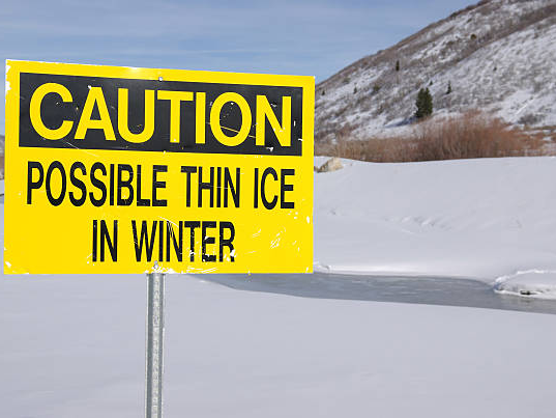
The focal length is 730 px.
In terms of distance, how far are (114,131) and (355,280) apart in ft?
24.1

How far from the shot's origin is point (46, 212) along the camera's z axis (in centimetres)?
256

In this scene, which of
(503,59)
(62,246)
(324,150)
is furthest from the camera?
(503,59)

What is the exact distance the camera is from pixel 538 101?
54.4 metres

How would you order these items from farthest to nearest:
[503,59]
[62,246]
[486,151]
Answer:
[503,59], [486,151], [62,246]

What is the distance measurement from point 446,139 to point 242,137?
20.2 metres

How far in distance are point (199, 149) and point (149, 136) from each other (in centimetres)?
19

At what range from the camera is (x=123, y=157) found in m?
2.61

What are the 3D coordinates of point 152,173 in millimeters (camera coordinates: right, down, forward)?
(-452, -127, 2626)

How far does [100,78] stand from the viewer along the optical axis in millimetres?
2597

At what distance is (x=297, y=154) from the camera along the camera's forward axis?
270cm

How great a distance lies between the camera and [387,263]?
36.5ft

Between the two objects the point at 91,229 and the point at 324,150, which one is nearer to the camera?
the point at 91,229

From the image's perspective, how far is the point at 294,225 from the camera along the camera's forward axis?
8.79 feet

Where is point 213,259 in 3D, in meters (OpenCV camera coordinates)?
(-0.23, 0.18, 2.63)

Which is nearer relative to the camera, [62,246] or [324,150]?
[62,246]

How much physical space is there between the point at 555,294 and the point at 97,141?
7.10 metres

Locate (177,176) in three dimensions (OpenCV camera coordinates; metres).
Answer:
(-0.36, -0.12, 2.64)

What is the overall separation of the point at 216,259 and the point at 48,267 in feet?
1.93

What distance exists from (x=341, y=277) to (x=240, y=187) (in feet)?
24.4

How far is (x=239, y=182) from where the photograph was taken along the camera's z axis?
2664 millimetres

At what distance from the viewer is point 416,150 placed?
76.5 feet

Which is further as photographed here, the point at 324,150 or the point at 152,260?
the point at 324,150
